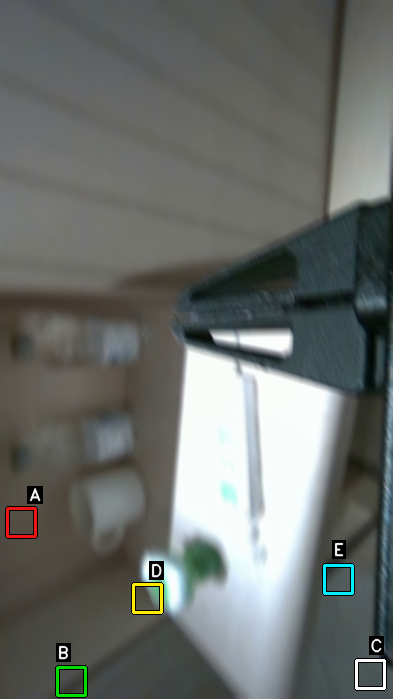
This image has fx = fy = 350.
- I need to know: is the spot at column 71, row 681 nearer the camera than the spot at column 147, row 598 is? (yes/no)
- Yes
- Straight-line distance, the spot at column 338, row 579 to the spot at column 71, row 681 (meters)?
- Roughly 1.038 metres in a straight line.
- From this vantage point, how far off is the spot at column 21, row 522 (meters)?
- The depth is 0.526 metres.
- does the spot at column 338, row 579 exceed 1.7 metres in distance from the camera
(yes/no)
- No
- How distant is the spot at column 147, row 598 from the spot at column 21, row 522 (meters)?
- They're about 0.228 metres apart.
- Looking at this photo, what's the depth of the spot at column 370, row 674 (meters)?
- The depth is 1.128 metres.
